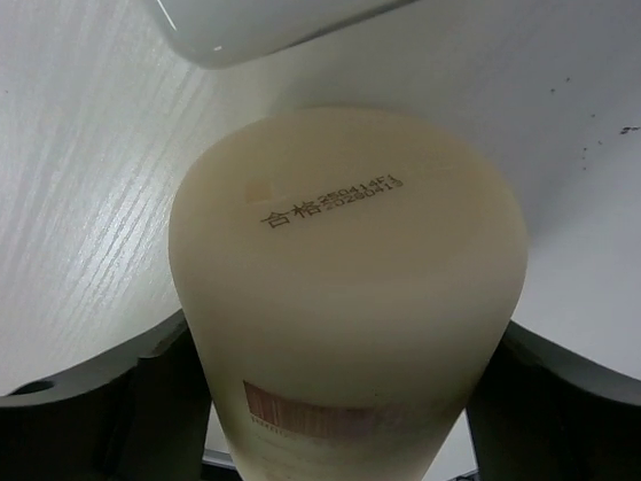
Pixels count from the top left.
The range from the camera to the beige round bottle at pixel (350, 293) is 7.6 cm.
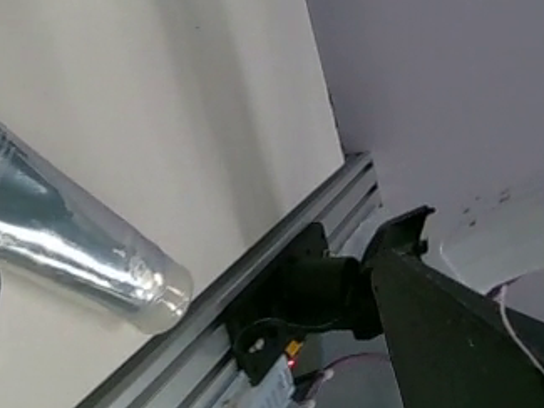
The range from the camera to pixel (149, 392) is 41.7 cm.
